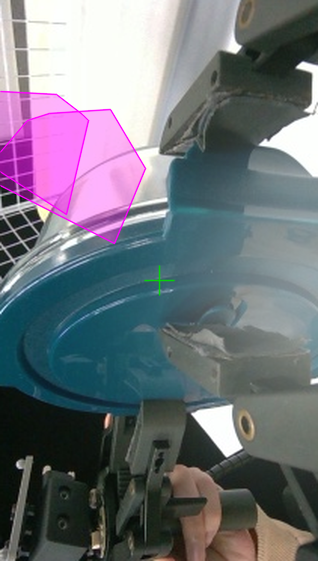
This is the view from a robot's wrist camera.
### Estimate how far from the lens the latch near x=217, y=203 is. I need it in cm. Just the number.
6.8

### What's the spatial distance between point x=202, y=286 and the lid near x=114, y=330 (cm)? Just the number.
3.7

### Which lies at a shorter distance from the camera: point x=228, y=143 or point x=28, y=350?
point x=228, y=143

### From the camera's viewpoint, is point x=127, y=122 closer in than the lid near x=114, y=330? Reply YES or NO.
NO.

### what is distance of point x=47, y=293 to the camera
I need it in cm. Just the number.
9.0

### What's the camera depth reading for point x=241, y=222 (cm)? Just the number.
7.1

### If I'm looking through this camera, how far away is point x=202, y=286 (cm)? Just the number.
8.7

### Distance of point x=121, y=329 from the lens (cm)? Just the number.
10.8

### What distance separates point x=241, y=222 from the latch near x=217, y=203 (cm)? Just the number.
0.7

